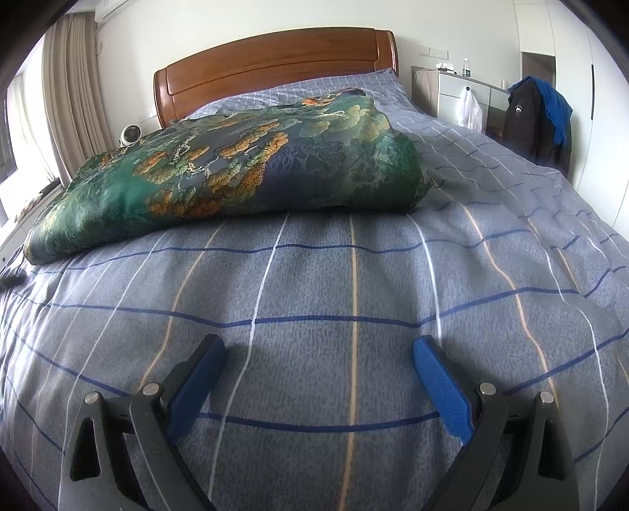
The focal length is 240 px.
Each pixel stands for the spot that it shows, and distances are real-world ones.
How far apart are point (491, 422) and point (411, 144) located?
0.564 ft

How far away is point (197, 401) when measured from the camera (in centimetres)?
6.9

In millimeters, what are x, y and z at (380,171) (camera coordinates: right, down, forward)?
(42, -66, 147)

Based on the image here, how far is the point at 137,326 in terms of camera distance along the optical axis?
102mm

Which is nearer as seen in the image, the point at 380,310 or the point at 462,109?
the point at 380,310

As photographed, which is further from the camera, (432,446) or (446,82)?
(446,82)

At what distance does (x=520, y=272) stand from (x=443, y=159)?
0.690 feet

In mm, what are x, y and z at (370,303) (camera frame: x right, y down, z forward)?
(24, 15, 109)

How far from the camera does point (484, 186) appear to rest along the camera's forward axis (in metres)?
0.193

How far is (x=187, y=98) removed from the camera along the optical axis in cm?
128.7

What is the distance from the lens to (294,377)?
0.085 metres

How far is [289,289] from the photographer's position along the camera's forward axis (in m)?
0.118

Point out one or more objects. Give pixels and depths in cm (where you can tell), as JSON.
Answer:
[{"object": "headboard", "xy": [275, 59]}, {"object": "green patterned garment", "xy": [236, 165], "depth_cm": 14.1}, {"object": "checked bedspread", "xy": [354, 299], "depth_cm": 11.1}]

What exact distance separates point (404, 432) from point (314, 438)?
0.102 ft

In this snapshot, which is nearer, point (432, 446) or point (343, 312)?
point (432, 446)

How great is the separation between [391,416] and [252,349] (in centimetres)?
6.1

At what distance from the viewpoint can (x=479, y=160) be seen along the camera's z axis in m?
0.251

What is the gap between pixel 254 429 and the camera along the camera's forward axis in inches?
2.76
